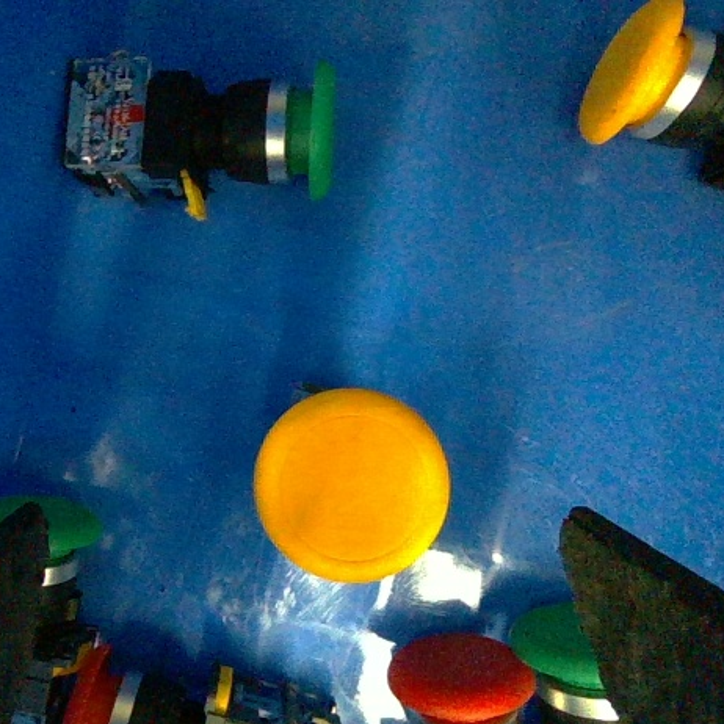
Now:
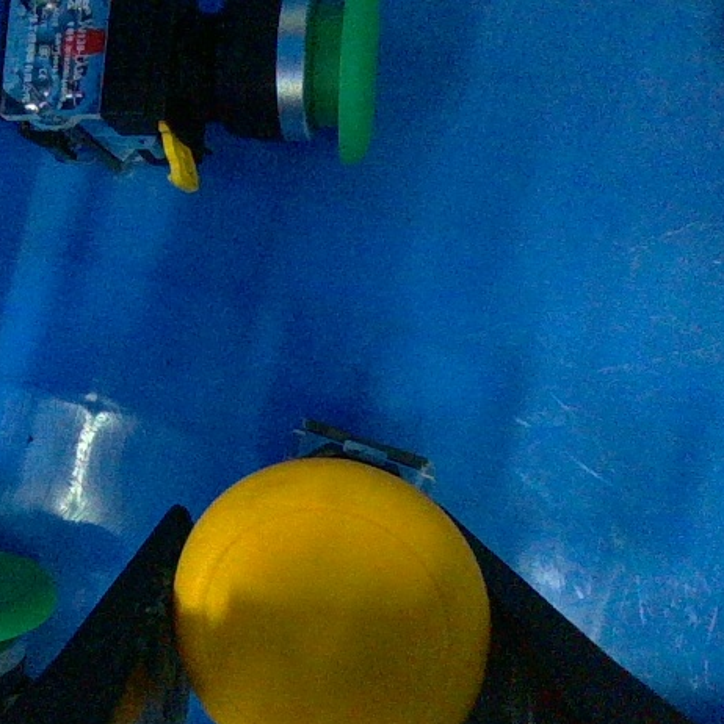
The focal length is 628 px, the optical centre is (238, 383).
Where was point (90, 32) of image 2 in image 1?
[132, 106]
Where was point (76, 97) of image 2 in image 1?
[120, 152]
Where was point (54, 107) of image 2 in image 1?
[104, 159]
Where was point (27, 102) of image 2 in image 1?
[84, 155]
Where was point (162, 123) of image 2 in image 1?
[184, 171]
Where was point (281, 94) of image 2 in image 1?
[269, 152]
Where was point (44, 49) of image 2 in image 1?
[98, 118]
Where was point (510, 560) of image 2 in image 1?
hidden
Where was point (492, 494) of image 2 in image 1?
hidden
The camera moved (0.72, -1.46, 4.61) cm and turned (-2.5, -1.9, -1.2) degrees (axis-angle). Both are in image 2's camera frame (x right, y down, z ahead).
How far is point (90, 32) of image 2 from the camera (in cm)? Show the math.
In image 1: (132, 106)
Lens distortion: small
Without the rotation = (132, 106) rotated by (2.5, 1.9, 1.2) degrees = (158, 72)
Shift in x = 158 - 90 = 68 px
Pixels from centre = 158 - 238 = -80 px
Depth = (focal length * move right - pixels from centre * move ahead) / shift = (628 * 0.72 - (-80) * 4.61) / 68 = (452.16 - (-368.8)) / 68 = 820.96 / 68 = 12.1 cm
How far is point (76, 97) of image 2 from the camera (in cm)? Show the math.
In image 1: (120, 152)
Lens distortion: small
Without the rotation = (120, 152) rotated by (2.5, 1.9, 1.2) degrees = (145, 120)
Shift in x = 145 - 76 = 69 px
Pixels from centre = 145 - 238 = -93 px
Depth = (focal length * move right - pixels from centre * move ahead) / shift = (628 * 0.72 - (-93) * 4.61) / 69 = (452.16 - (-428.73)) / 69 = 880.89 / 69 = 12.8 cm
